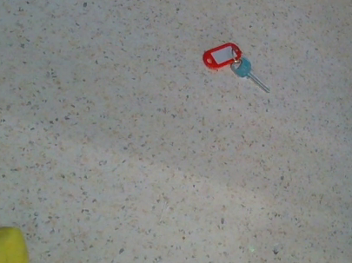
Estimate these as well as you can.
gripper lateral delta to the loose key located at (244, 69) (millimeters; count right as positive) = 56
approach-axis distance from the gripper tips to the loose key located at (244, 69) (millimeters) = 286
